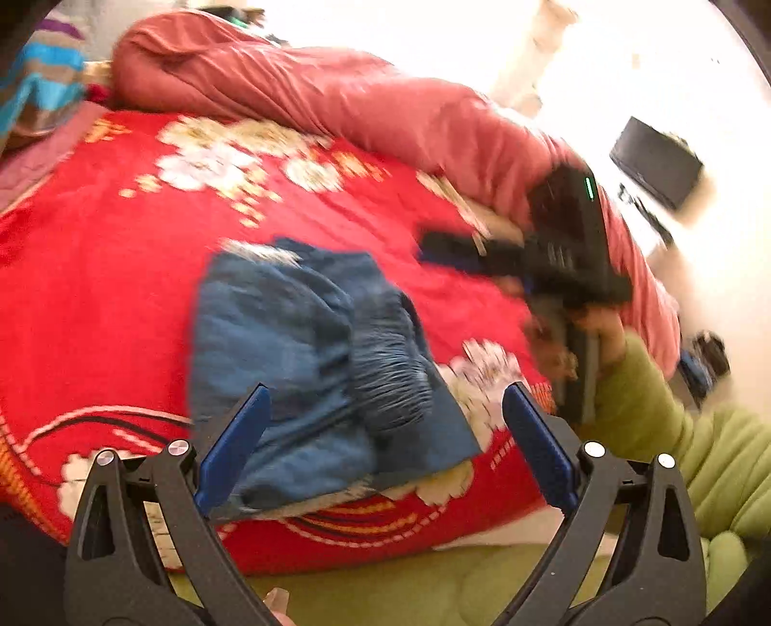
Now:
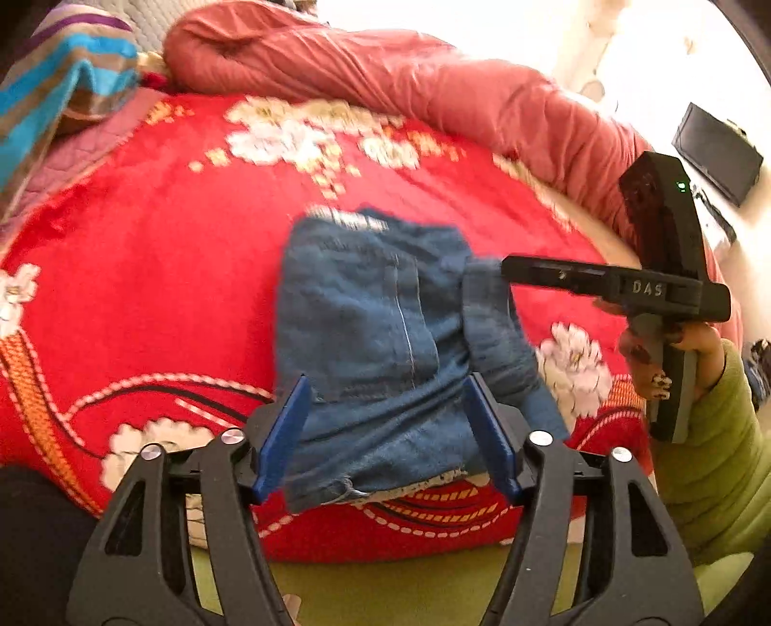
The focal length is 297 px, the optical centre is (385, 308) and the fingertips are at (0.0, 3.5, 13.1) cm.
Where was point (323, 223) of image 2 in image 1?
[234, 257]
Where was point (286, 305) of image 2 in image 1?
[204, 337]
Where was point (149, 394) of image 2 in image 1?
[91, 425]
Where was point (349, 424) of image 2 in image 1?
[259, 444]
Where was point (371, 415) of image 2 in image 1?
[269, 437]
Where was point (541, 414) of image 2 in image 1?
[449, 428]
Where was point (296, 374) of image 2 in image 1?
[212, 401]
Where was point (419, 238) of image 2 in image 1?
[330, 266]
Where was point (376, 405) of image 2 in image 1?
[275, 428]
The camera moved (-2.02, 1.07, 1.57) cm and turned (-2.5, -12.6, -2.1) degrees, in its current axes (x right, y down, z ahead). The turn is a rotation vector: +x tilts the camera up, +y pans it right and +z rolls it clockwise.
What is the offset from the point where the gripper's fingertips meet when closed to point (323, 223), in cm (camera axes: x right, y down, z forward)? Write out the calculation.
Same point in image 1: (234, 257)
Lens distortion: significant, but it mostly cancels in the depth
Without the rotation = (234, 257) rotated by (2.5, 12.6, 2.1) degrees = (310, 244)
Disparity in y = 244 - 223 = 21 px
Pixels from centre = 244 - 308 = -64 px
Depth = (focal length · move down - pixels from centre · move ahead) / disparity = (297 · 1.07 - (-64) · 1.57) / 21 = (317.79 - (-100.48)) / 21 = 418.27 / 21 = 19.9 cm
Right of the camera ≈ -4.4 cm
Down from the camera ≈ -6.0 cm
From the fingertips = (right, down, depth) - fingertips = (-4.4, -6.0, 19.9) - (0.0, 3.5, 13.1) = (-4.4, -9.5, 6.8) cm
Between the fingers? no
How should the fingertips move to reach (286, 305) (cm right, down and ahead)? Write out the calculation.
Same point in image 1: (204, 337)
Lens distortion: too large to triangulate
Depth by eye ≈ 16.4 cm
Right of the camera = (x - centre x) · depth / focal length = (286 - 385) · 16.4 / 297 = -5.5 cm
Down from the camera = (y - centre y) · depth / focal length = (305 - 308) · 16.4 / 297 = -0.2 cm
From the fingertips = (right, down, depth) - fingertips = (-5.5, -0.2, 16.4) - (0.0, 3.5, 13.1) = (-5.5, -3.7, 3.3) cm
Between the fingers? no
